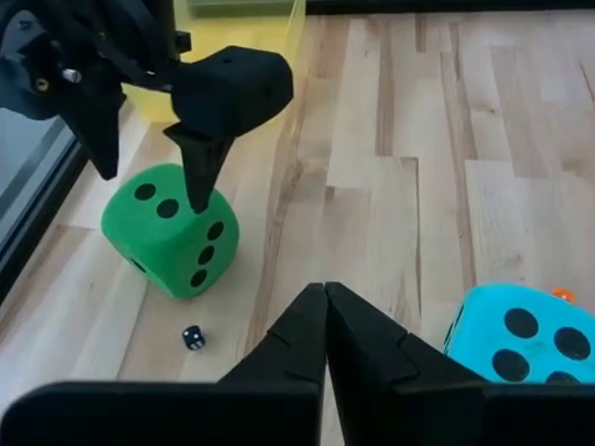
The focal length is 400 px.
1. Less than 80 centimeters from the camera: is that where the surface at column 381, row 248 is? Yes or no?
yes
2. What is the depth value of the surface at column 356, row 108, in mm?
455 millimeters
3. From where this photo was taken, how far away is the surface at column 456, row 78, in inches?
18.5 inches
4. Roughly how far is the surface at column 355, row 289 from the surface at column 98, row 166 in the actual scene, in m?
0.217 meters
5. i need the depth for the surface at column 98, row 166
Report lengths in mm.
288 millimeters
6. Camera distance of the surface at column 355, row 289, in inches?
12.8 inches
